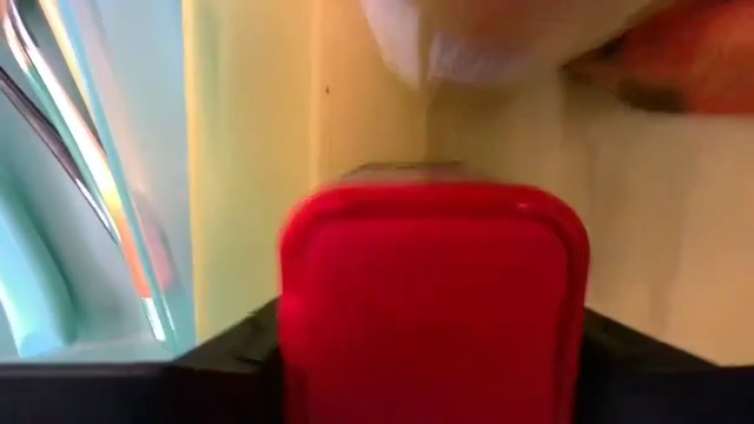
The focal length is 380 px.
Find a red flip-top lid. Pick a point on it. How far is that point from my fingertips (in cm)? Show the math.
Where the fingertips would meet: pixel (415, 282), depth ≈ 11.0 cm
Red flip-top lid: pixel (430, 313), depth ≈ 6.0 cm
Forward = object depth - fingertip depth = 6.0 - 11.0 = -5.0 cm
Right of the fingertips ≈ -0.2 cm
Down from the fingertips ≈ -0.4 cm
Distance = sqrt(forward^2 + right^2 + down^2) = sqrt((-5.0)^2 + (-0.2)^2 + (-0.4)^2) = 5.0 cm
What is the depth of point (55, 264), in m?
0.155
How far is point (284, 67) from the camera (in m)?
0.131
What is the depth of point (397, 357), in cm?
6.1
